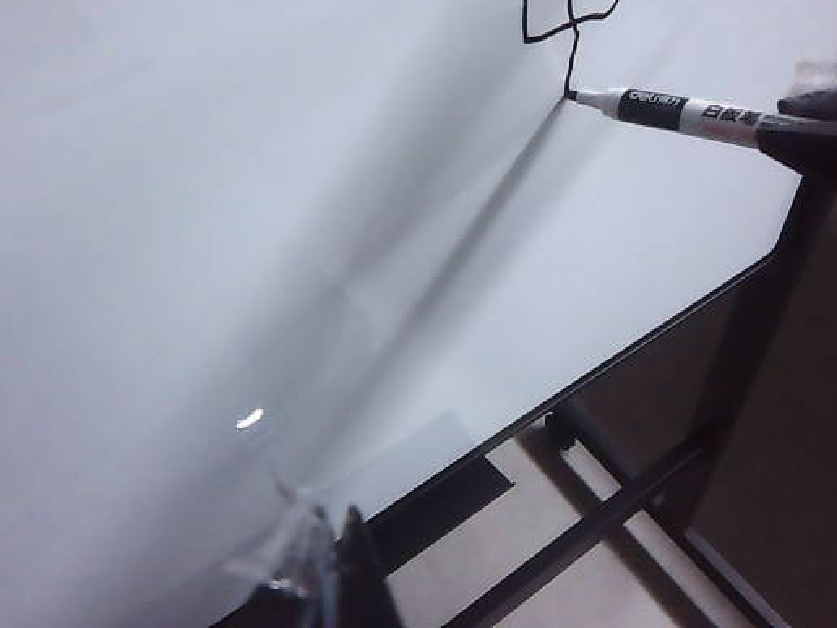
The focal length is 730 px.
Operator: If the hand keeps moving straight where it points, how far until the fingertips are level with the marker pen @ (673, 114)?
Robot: Roughly 23.1 cm.
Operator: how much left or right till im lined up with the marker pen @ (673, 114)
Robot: Roughly 12.0 cm right for the marker pen @ (673, 114).
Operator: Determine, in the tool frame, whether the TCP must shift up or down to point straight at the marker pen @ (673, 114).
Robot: In the end effector's frame, pointing straight at the marker pen @ (673, 114) requires the gripper to move down.
